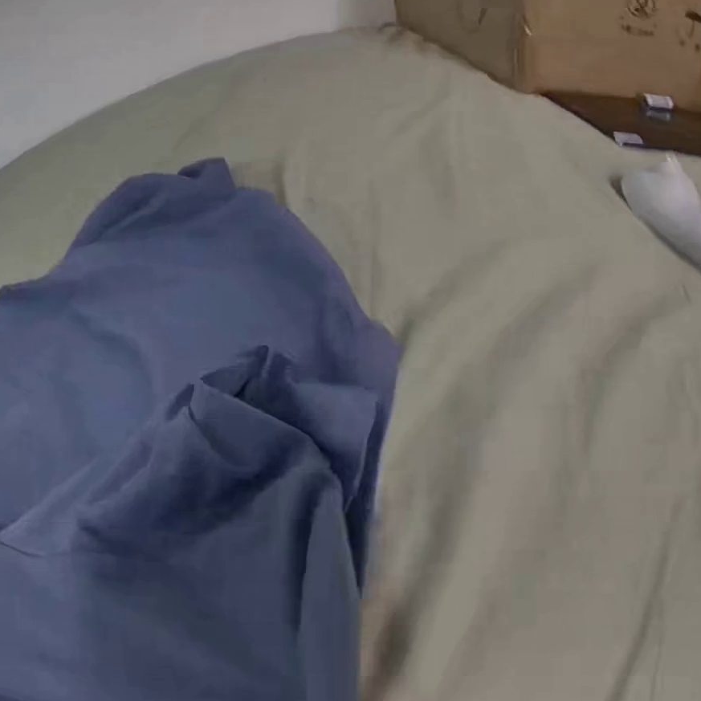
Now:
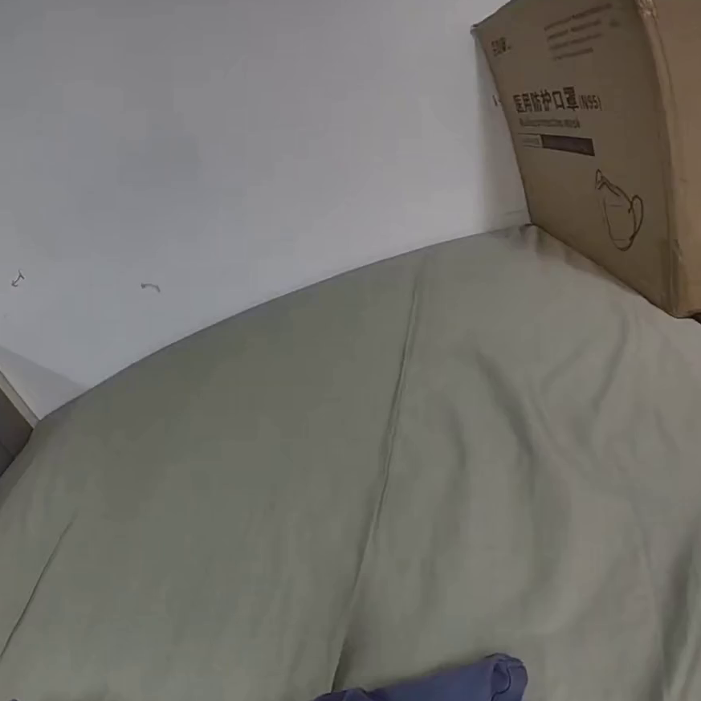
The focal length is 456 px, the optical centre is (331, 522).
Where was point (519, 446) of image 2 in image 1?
[261, 192]
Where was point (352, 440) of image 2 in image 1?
[102, 217]
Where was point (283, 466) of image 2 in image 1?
[35, 257]
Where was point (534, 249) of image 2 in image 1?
[384, 40]
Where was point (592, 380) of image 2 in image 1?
[379, 131]
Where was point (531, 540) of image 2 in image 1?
[235, 279]
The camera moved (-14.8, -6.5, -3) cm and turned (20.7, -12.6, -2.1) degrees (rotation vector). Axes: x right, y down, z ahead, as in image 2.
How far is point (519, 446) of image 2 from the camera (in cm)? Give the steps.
Same point in image 1: (261, 192)
Lens distortion: too large to triangulate
Estimated depth ≈ 39.6 cm
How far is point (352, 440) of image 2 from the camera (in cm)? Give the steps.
Same point in image 1: (102, 217)
Lens distortion: too large to triangulate
Estimated depth ≈ 49.4 cm
